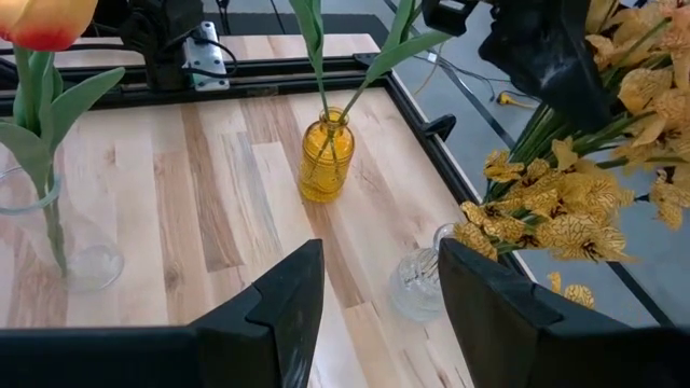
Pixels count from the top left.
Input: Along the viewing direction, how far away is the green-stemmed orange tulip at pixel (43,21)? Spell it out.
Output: Fifteen centimetres
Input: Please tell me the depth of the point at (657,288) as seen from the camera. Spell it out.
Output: One hundred sixty-one centimetres
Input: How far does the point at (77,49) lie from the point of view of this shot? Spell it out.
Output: Fifty-six centimetres
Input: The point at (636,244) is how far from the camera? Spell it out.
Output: One hundred seventy-seven centimetres
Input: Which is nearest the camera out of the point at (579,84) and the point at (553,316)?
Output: The point at (553,316)
